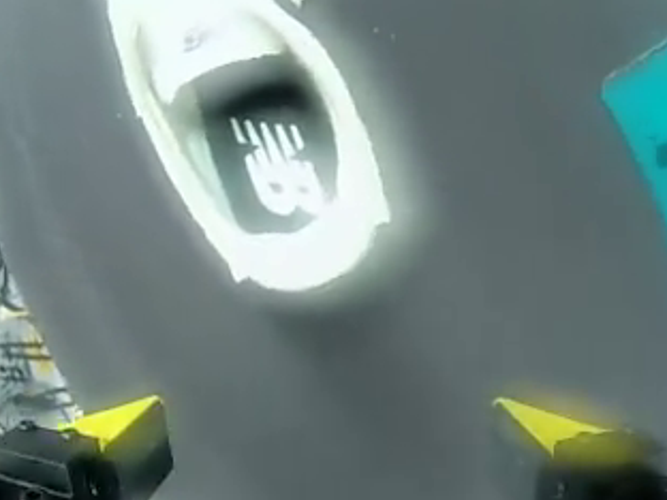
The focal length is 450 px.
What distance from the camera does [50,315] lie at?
0.253 meters

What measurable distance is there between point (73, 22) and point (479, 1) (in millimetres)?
278

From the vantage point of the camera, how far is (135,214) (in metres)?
0.252

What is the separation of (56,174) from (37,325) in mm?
102

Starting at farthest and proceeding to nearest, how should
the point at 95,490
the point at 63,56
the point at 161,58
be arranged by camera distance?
1. the point at 63,56
2. the point at 161,58
3. the point at 95,490

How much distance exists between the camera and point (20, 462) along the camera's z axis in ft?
0.202

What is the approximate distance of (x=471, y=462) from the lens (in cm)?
25.4

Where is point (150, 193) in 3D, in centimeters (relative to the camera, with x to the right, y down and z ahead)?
(-10.8, -3.3, 25.1)

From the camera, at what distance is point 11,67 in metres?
0.250

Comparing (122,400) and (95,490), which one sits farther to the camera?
(122,400)

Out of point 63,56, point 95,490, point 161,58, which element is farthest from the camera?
point 63,56

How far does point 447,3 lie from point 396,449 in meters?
0.280

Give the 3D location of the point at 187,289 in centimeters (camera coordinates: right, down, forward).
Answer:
(-8.5, 2.3, 25.2)

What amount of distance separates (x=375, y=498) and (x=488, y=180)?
8.21 inches

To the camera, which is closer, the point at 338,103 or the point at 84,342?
the point at 338,103

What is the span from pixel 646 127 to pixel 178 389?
1.088 ft

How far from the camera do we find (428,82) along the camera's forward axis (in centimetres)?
25.0

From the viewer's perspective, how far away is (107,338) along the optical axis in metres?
0.253

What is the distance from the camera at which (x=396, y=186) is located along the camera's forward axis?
0.251 metres

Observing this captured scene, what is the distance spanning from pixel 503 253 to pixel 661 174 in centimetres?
12.3

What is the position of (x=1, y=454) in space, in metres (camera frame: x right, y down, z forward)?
(-0.063, 0.039, 0.062)

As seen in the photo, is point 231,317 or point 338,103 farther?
point 231,317

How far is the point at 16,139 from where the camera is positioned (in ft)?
0.825
